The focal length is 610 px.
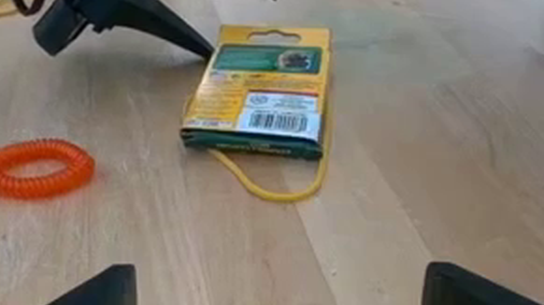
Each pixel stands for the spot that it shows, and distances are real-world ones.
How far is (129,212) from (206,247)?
0.044 metres

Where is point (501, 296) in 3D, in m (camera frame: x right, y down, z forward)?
(0.034, 0.021, 0.092)

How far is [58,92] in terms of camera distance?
368 mm

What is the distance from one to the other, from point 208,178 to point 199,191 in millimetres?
11

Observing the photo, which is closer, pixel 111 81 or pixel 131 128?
pixel 131 128

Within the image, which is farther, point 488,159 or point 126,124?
point 126,124

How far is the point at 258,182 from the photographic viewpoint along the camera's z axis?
299 mm

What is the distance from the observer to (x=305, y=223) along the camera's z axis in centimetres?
27.5

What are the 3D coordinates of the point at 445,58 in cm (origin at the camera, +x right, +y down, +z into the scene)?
(11.0, -5.9, 40.3)

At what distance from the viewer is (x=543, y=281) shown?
0.815 feet

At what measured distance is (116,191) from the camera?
11.45 inches

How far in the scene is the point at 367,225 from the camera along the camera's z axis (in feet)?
0.899

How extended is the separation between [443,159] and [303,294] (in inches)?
4.58

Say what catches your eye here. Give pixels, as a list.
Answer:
- orange coil ring (34,167)

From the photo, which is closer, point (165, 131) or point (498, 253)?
point (498, 253)

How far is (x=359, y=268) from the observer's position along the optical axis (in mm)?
252

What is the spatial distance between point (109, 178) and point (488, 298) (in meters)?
0.237

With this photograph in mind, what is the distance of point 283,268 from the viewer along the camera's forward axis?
252 mm
